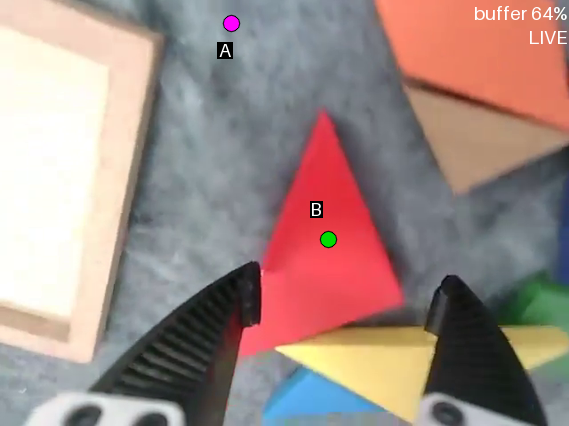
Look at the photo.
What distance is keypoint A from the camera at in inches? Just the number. 4.0
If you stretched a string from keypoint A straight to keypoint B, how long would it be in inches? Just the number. 2.6
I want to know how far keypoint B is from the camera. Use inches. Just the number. 4.8
